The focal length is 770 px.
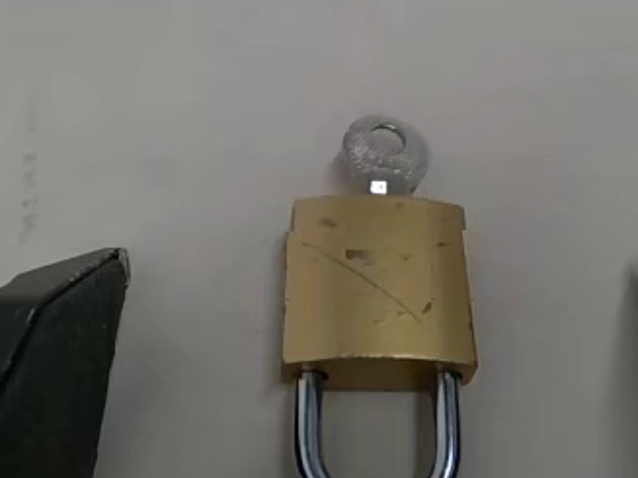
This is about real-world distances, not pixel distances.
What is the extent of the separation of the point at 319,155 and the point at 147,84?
1.21 inches

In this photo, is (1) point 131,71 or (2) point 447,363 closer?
(2) point 447,363

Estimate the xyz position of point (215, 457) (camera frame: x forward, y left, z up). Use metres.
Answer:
(0.092, 0.012, -0.026)

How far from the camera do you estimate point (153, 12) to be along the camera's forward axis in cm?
13.1

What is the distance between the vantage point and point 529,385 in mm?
97

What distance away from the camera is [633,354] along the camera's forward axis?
0.327 ft

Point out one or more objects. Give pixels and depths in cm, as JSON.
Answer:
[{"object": "brass padlock", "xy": [379, 293], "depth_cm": 9.4}, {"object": "key", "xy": [383, 151], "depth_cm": 11.1}]

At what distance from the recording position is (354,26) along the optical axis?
12.9cm

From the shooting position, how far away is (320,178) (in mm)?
112

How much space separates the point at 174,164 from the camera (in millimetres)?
114

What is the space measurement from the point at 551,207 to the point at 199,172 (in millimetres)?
51

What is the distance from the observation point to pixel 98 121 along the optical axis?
0.118 metres

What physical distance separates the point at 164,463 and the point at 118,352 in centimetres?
1.6

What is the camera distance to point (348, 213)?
3.96 inches

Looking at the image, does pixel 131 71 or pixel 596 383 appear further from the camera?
pixel 131 71

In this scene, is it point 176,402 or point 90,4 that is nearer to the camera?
point 176,402

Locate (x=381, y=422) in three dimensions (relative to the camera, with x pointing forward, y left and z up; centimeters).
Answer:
(9.5, -0.8, -2.3)
